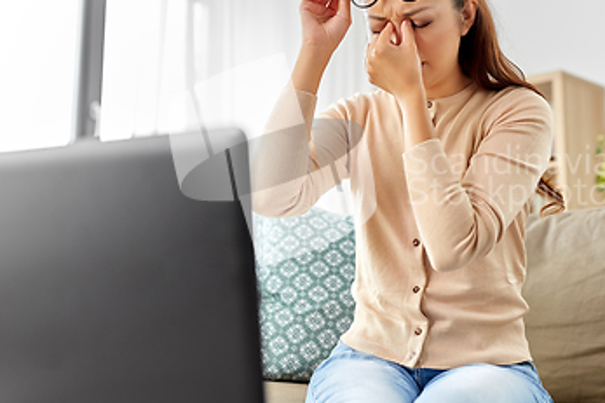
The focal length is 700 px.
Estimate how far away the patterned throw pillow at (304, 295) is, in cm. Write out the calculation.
Opposite edges: (295, 217), (306, 381)
True size ≈ 37.4 cm
Size in pixels = √((306 - 295)² + (381 - 217)²) = 164 px
Distance = focal length · true size / size in pixels = 700 · 37.4 / 164 = 159.6 cm
